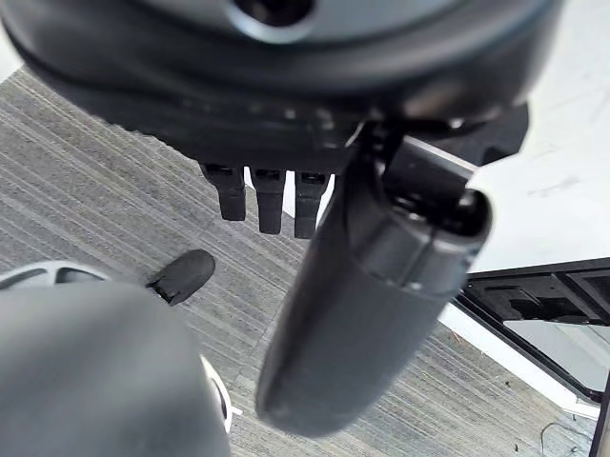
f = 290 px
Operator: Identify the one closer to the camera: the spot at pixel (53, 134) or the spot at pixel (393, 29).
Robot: the spot at pixel (393, 29)
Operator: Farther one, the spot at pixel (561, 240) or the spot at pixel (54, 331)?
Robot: the spot at pixel (561, 240)
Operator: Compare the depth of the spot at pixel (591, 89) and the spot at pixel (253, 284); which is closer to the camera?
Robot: the spot at pixel (591, 89)
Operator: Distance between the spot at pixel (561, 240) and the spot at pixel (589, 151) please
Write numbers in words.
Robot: fourteen centimetres
